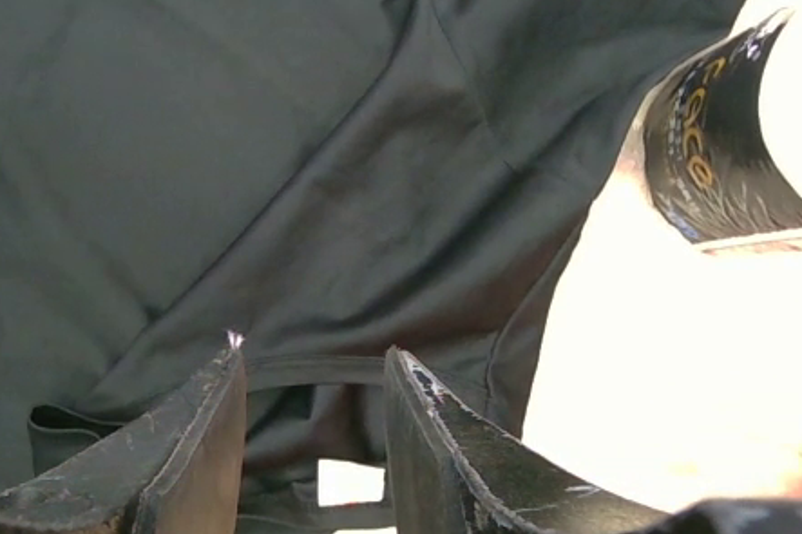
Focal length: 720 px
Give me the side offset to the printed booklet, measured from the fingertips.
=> Right 6.1 in
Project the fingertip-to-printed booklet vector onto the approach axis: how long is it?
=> About 5.5 in
